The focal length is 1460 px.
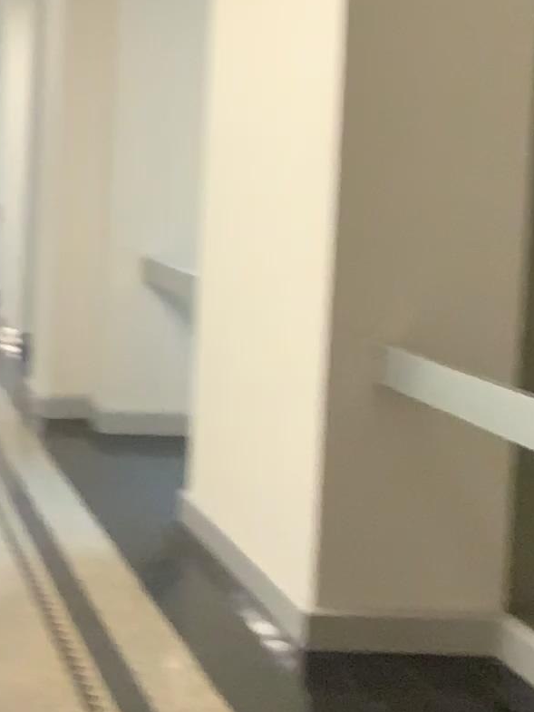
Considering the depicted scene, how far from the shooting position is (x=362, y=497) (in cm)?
454

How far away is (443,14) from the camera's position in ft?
14.3

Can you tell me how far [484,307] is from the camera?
4.45m

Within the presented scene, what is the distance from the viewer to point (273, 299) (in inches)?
195

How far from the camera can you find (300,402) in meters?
4.67

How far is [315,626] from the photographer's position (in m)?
4.66

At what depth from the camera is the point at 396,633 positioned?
15.2 ft

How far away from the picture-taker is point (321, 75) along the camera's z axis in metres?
4.41
